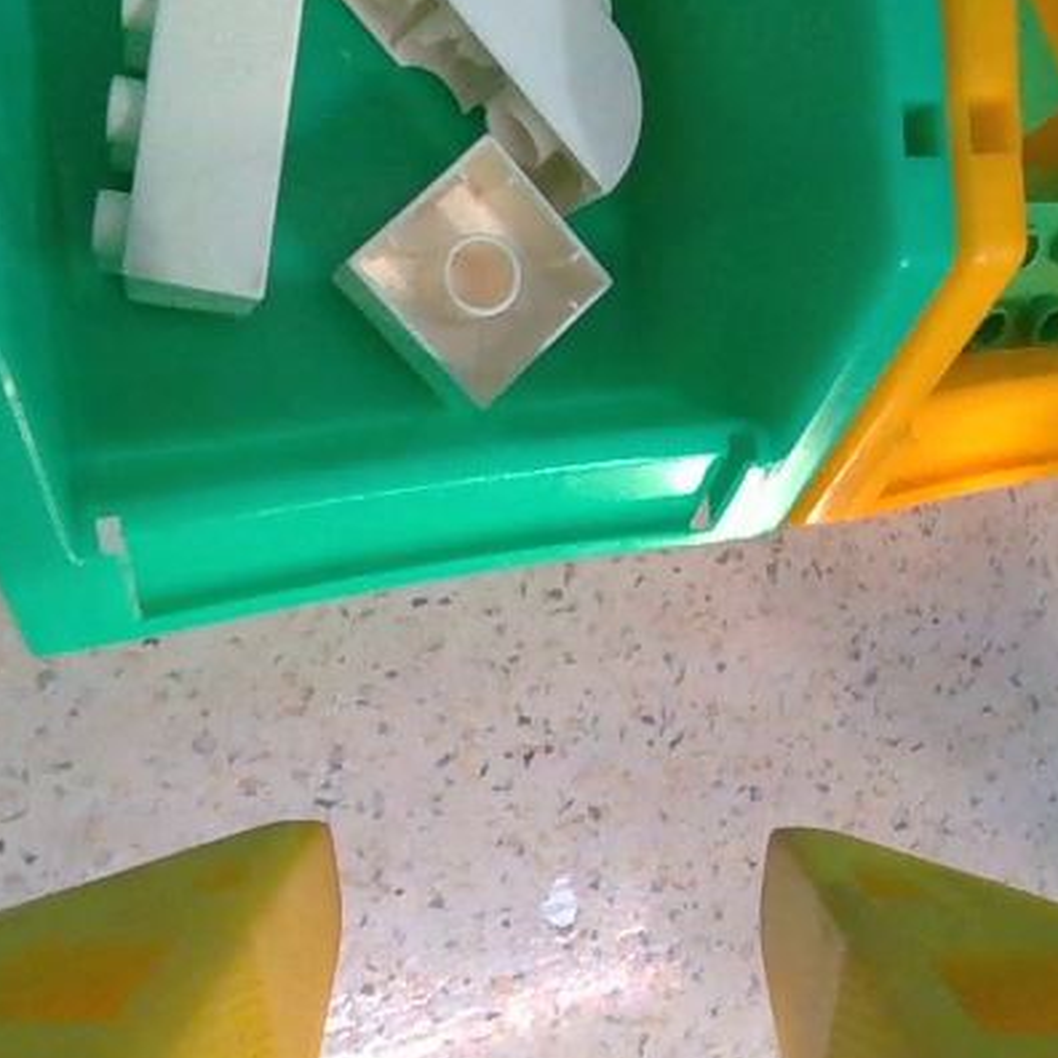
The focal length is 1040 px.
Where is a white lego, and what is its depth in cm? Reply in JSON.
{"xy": [199, 129], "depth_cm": 14.4}
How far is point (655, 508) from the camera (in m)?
0.167
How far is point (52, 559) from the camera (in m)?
0.126
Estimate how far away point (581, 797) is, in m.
0.207
